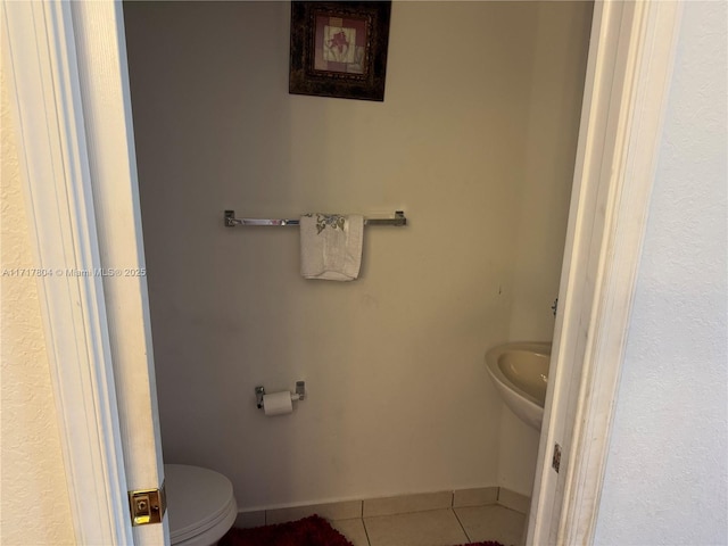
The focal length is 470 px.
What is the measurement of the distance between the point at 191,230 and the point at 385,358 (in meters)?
0.93

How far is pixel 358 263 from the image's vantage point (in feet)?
5.98

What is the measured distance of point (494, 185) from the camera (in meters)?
1.92

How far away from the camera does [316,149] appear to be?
1761 millimetres

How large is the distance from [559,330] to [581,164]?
0.96ft

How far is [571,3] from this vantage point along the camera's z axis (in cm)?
172

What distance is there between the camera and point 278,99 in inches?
66.8

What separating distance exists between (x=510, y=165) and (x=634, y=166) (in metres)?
1.26

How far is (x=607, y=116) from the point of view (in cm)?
73

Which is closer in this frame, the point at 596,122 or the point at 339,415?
the point at 596,122

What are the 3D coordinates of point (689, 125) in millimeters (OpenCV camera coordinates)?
(491, -222, 715)

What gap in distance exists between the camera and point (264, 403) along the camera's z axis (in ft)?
6.17

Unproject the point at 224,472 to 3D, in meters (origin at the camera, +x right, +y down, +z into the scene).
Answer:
(-0.58, 0.83, 1.98)

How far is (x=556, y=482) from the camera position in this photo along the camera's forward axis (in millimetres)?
899

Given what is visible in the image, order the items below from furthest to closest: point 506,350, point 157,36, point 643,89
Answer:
point 506,350 → point 157,36 → point 643,89

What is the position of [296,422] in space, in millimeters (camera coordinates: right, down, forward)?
(-285, 630, 1997)

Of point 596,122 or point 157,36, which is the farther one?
point 157,36

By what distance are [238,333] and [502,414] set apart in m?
1.25

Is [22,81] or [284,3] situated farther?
[284,3]

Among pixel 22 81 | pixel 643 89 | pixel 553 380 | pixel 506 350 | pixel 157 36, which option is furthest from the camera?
pixel 506 350

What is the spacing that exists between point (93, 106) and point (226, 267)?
1.26m

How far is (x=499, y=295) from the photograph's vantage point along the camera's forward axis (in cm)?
203

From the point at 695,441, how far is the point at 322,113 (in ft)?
4.79
